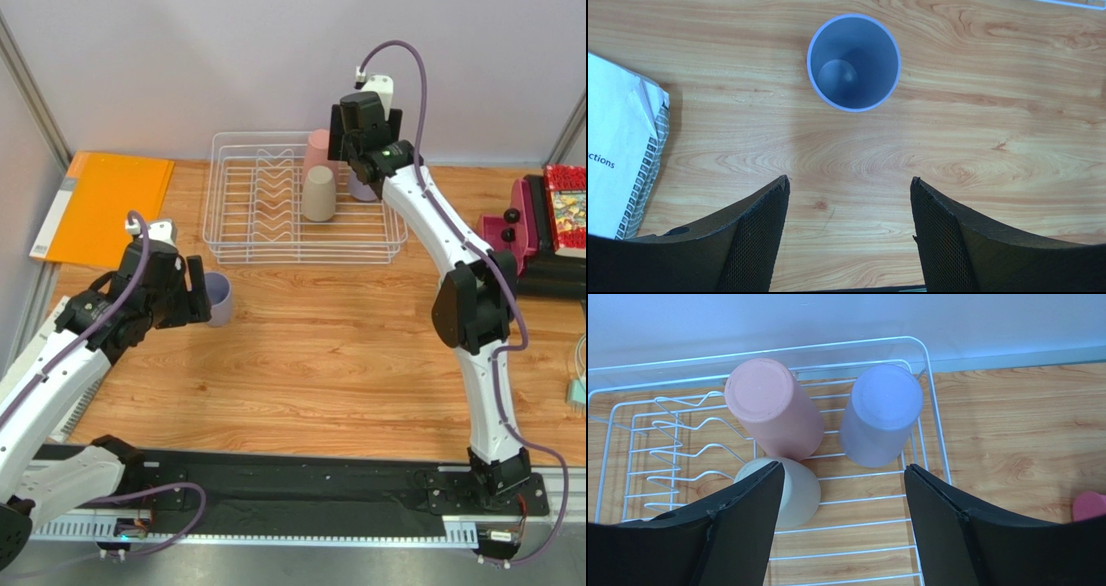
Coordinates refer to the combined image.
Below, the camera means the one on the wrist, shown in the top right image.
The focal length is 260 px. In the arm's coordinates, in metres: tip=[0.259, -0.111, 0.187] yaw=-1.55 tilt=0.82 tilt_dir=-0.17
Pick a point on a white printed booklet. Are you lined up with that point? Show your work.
White printed booklet: at (618, 152)
Where the gripper would land, going straight down: (822, 152)
Offset right in the image ≈ -0.211 m
Offset up in the image ≈ 0.003 m
Image right, in the arm's axes = (cos(yaw), sin(yaw)) = (cos(-1.55), sin(-1.55)) = (0.021, -1.000)
Image up, in the arm's axes = (-sin(yaw), cos(yaw)) = (1.000, 0.021)
Move = offset right × image right + offset up × image up = -0.211 × (0.021, -1.000) + 0.003 × (1.000, 0.021) = (-0.001, 0.211) m
New position = tip + move = (0.259, -0.111) + (-0.001, 0.211) = (0.258, 0.100) m
Distance to move = √((-0.001)² + 0.211²) = 0.211 m
Lined up (within 0.02 m)? 0.211 ≥ 0.02, so no
